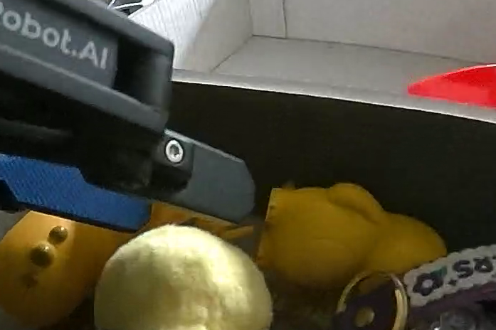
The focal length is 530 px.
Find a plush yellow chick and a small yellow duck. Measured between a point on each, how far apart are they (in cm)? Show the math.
Plush yellow chick: pixel (183, 301), depth ≈ 13.3 cm
Small yellow duck: pixel (321, 236), depth ≈ 17.7 cm
Offset across the image ≈ 4.9 cm
Depth offset = 17.7 - 13.3 = 4.4 cm
Distance = √(offset across the image² + depth offset²) = √(4.9² + 4.4²) = 6.6 cm
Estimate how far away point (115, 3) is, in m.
0.523
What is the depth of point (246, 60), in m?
0.367
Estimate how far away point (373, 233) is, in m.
0.175
